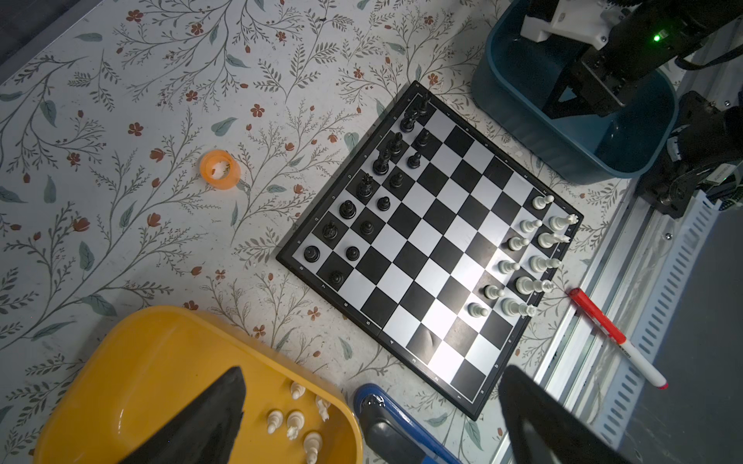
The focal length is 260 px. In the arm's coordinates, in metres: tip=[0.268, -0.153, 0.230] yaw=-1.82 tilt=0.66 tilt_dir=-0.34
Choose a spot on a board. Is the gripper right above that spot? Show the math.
Board: pixel (434, 248)
Where the gripper would land: (356, 316)
Gap right in the image ~ 0.094 m
Gap up in the image ~ 0.072 m
Image right, in the arm's axes = (cos(yaw), sin(yaw)) = (cos(-1.82), sin(-1.82)) = (-0.247, -0.969)
Image up, in the arm's axes = (-sin(yaw), cos(yaw)) = (0.969, -0.247)
Move = gap right * image right + gap up * image up = 0.094 * (-0.247, -0.969) + 0.072 * (0.969, -0.247) = (0.047, -0.109) m
New position = tip + move = (0.268, -0.153) + (0.047, -0.109) = (0.315, -0.262) m
Distance to move = sqrt(0.047**2 + (-0.109)**2) = 0.119 m
Lined up (within 0.02 m)? 0.119 >= 0.02, so no
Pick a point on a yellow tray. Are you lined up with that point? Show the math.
Yellow tray: pixel (168, 350)
Where the gripper would land: (356, 316)
Gap right in the image ~ -0.200 m
Gap up in the image ~ -0.030 m
Image right, in the arm's axes = (cos(yaw), sin(yaw)) = (cos(-1.82), sin(-1.82)) = (-0.247, -0.969)
Image up, in the arm's axes = (-sin(yaw), cos(yaw)) = (0.969, -0.247)
Move = gap right * image right + gap up * image up = -0.200 * (-0.247, -0.969) + (-0.030) * (0.969, -0.247) = (0.020, 0.201) m
New position = tip + move = (0.268, -0.153) + (0.020, 0.201) = (0.288, 0.048) m
Distance to move = sqrt(0.020**2 + 0.201**2) = 0.202 m
Lined up (within 0.02 m)? 0.202 >= 0.02, so no
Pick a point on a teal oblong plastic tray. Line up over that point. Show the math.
Teal oblong plastic tray: pixel (509, 68)
Where the gripper would land: (356, 316)
Gap right in the image ~ 0.223 m
Gap up in the image ~ 0.324 m
Image right, in the arm's axes = (cos(yaw), sin(yaw)) = (cos(-1.82), sin(-1.82)) = (-0.247, -0.969)
Image up, in the arm's axes = (-sin(yaw), cos(yaw)) = (0.969, -0.247)
Move = gap right * image right + gap up * image up = 0.223 * (-0.247, -0.969) + 0.324 * (0.969, -0.247) = (0.259, -0.296) m
New position = tip + move = (0.268, -0.153) + (0.259, -0.296) = (0.527, -0.449) m
Distance to move = sqrt(0.259**2 + (-0.296)**2) = 0.393 m
Already lined up (within 0.02 m)? 0.393 >= 0.02, so no
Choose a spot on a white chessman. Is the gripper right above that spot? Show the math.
White chessman: pixel (558, 223)
Where the gripper would land: (356, 316)
Gap right in the image ~ 0.256 m
Gap up in the image ~ 0.103 m
Image right, in the arm's axes = (cos(yaw), sin(yaw)) = (cos(-1.82), sin(-1.82)) = (-0.247, -0.969)
Image up, in the arm's axes = (-sin(yaw), cos(yaw)) = (0.969, -0.247)
Move = gap right * image right + gap up * image up = 0.256 * (-0.247, -0.969) + 0.103 * (0.969, -0.247) = (0.037, -0.274) m
New position = tip + move = (0.268, -0.153) + (0.037, -0.274) = (0.305, -0.427) m
Distance to move = sqrt(0.037**2 + (-0.274)**2) = 0.276 m
Lined up (within 0.02 m)? 0.276 >= 0.02, so no
